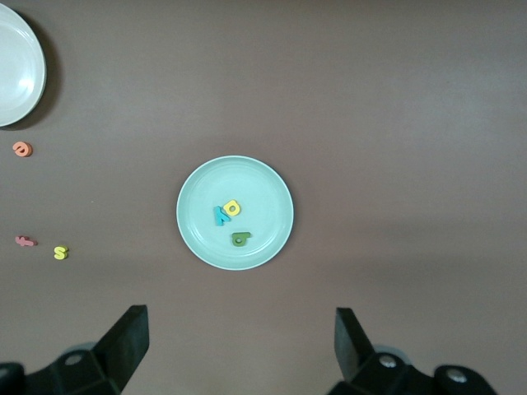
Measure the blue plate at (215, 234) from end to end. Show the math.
Actual size ≈ 20.0 cm
Edge pixels: (176, 212), (293, 212)
Apparent size = 293 − 176 = 117 px
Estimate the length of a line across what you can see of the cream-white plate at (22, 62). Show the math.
Actual size ≈ 15.4 cm
Edge pixels: (23, 20), (23, 117)
Apparent size = 117 − 20 = 97 px
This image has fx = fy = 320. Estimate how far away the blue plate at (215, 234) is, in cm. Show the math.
Distance = focal length × actual size ÷ apparent size = 320 × 20.0 ÷ 117 = 54.7 cm
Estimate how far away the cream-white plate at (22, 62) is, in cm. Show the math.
Distance = focal length × actual size ÷ apparent size = 320 × 15.4 ÷ 97 = 50.8 cm
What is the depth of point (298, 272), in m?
0.580
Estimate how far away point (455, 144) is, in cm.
54.2
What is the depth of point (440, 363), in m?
0.599
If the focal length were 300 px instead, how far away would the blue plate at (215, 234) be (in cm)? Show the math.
Distance = focal length × actual size ÷ apparent size = 300 × 20.0 ÷ 117 = 51.3 cm
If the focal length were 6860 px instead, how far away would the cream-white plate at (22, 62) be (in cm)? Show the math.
Distance = focal length × actual size ÷ apparent size = 6860 × 15.4 ÷ 97 = 1089.1 cm
